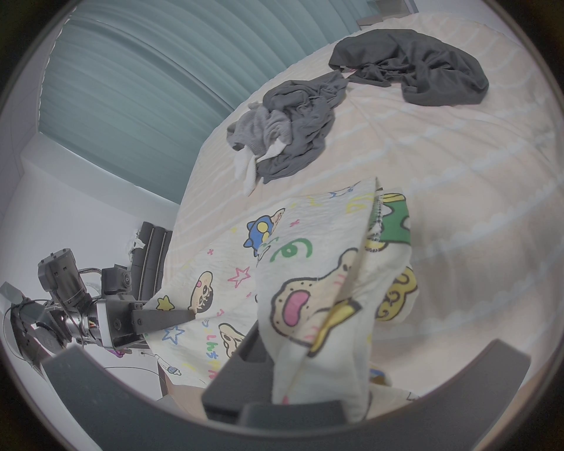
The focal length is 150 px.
camera depth of the point at (x=286, y=103):
25.0 cm
camera depth of the point at (x=156, y=138):
116.7 cm
camera depth of the point at (x=270, y=106):
26.5 cm
camera depth of the point at (x=267, y=176):
33.5 cm
camera depth of the point at (x=288, y=94):
25.1 cm
camera depth of the point at (x=332, y=116):
27.2 cm
